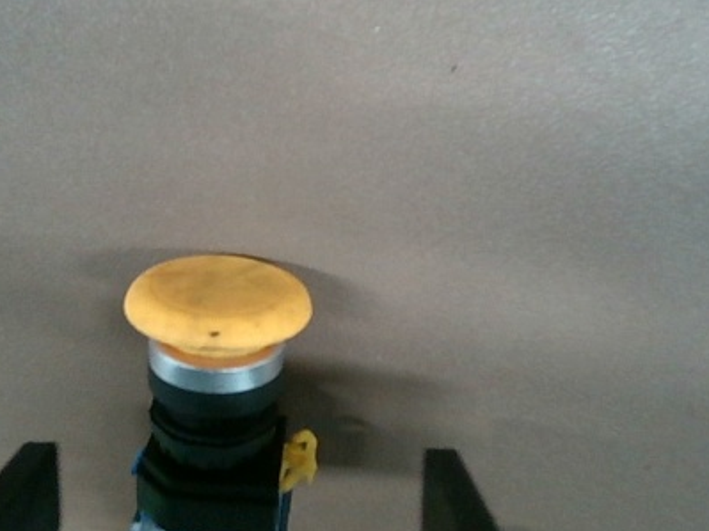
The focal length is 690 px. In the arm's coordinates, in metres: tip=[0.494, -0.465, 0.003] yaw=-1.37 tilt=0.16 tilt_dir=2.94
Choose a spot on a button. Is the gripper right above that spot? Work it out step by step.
Button: at (215, 423)
Spot straight below the gripper: (241, 493)
Gap right in the image ~ -0.003 m
Gap up in the image ~ 0.027 m
Image right, in the arm's axes = (cos(yaw), sin(yaw)) = (cos(-1.37), sin(-1.37)) = (0.199, -0.980)
Image up, in the arm's axes = (-sin(yaw), cos(yaw)) = (0.980, 0.199)
Move = gap right * image right + gap up * image up = -0.003 * (0.199, -0.980) + 0.027 * (0.980, 0.199) = (0.026, 0.008) m
Goal = tip + move = (0.494, -0.465) + (0.026, 0.008) = (0.520, -0.457) m
Length of the move = sqrt(0.026**2 + 0.008**2) = 0.027 m
Lined up (within 0.02 m)? 0.027 >= 0.02, so no
